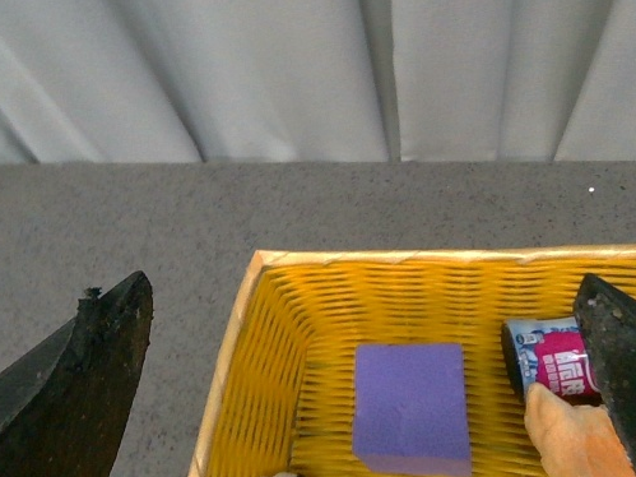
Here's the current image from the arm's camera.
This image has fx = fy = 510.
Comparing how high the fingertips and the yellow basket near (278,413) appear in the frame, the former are higher.
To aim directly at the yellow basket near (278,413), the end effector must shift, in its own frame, down.
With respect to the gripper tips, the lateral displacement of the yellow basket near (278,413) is 3.0 centimetres to the left.
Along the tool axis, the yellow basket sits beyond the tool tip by 13.0 centimetres.
